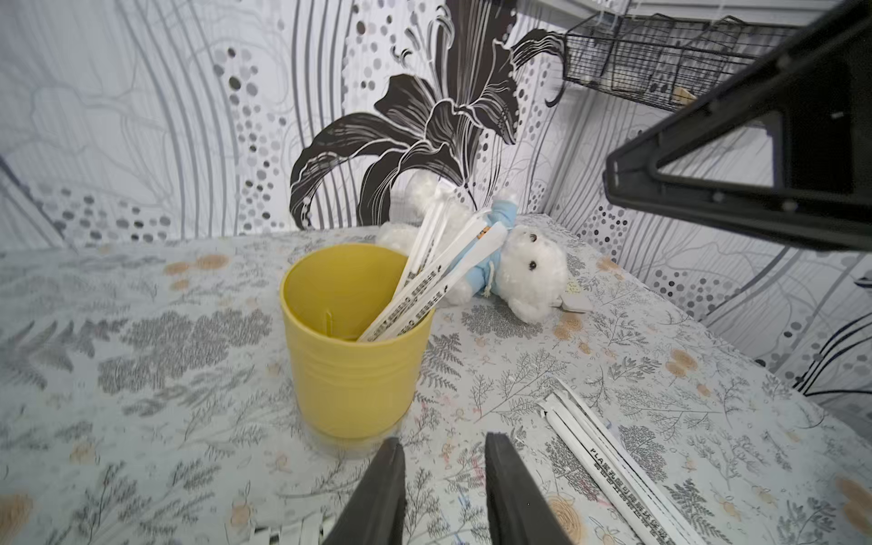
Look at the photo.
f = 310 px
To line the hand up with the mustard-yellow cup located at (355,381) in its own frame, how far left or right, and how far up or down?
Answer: left by 59 millimeters, down by 69 millimeters
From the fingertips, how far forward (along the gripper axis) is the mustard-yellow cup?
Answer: 95 millimeters
